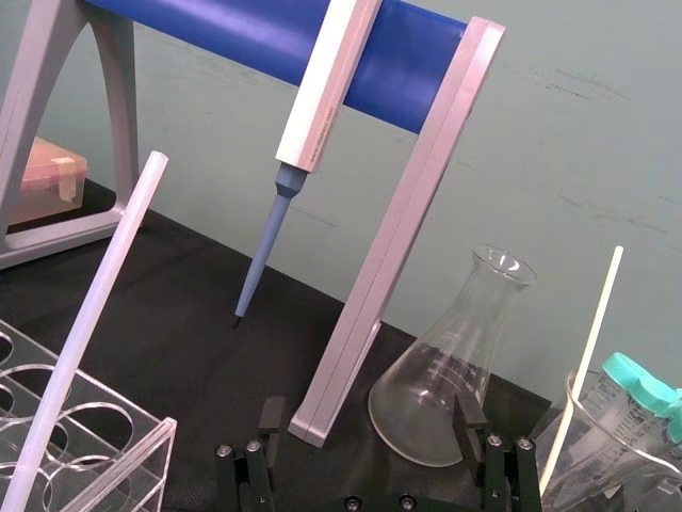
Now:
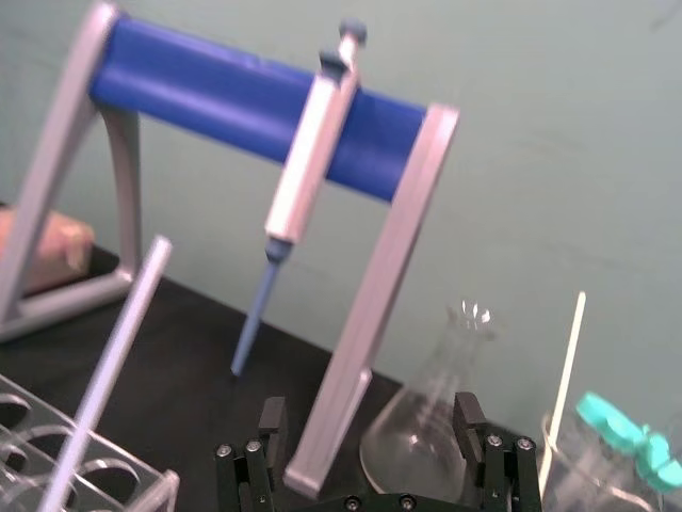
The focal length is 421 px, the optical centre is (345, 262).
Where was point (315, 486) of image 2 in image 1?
[322, 436]
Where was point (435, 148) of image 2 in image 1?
[474, 69]
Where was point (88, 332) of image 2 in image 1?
[82, 269]
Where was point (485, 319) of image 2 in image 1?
[513, 268]
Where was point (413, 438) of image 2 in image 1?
[424, 391]
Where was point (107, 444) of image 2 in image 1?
[98, 385]
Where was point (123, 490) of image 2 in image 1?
[119, 432]
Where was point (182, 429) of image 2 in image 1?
[182, 372]
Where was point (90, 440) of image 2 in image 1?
[80, 380]
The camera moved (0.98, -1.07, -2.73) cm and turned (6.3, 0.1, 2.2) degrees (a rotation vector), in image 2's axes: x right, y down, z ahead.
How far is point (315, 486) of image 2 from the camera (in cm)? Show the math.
Match in image 1: (322, 436)
Lens distortion: small
Corrected for the turn = (322, 436) rotated by (-6.3, -0.1, -2.2) degrees = (328, 494)
Shift in x = 328 − 315 = 13 px
Pixels from centre = 328 − 345 = -17 px
Depth = (focal length × move right − pixels from centre × move ahead) ÷ shift = (421 × 0.98 − (-17) × (-2.73)) ÷ 13 = (412.58 − 46.41) ÷ 13 = 366.17 ÷ 13 = 28.2 cm
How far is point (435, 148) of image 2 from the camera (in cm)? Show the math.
Match in image 1: (474, 69)
Lens distortion: small
Corrected for the turn = (474, 69) rotated by (-6.3, -0.1, -2.2) degrees = (461, 118)
Shift in y = 118 − 148 = -30 px
Pixels from centre = 118 − 262 = -144 px
Depth = (focal length × move down − pixels from centre × move ahead) ÷ shift = (421 × (-1.07) − (-144) × (-2.73)) ÷ (-30) = (-450.47 − 393.12) ÷ (-30) = -843.59 ÷ (-30) = 28.1 cm
